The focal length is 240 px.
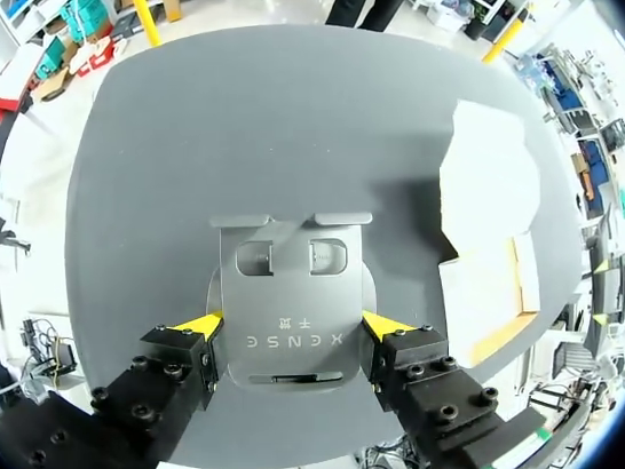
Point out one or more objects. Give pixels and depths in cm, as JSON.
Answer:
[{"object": "grey metal phone stand", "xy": [291, 271], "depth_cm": 9.7}]

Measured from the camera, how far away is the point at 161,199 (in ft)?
0.782

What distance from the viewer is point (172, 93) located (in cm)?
26.3

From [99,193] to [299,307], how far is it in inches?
12.38

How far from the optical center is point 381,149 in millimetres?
292

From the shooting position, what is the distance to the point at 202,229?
0.241 m

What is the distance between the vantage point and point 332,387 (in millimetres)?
99

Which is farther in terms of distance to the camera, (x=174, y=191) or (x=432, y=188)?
(x=432, y=188)

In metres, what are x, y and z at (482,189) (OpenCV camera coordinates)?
(0.196, -0.049, 0.224)

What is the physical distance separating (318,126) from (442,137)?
19.8 cm

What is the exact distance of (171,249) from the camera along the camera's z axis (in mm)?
232

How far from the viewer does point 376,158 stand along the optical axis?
0.288 metres

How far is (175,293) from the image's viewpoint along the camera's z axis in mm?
225

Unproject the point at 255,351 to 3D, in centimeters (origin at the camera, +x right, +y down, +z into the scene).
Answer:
(-2.3, 5.1, 9.3)

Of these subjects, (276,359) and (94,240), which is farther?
(94,240)

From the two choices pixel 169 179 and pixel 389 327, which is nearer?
pixel 389 327

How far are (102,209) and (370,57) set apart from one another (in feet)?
1.556

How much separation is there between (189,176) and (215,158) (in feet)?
0.124
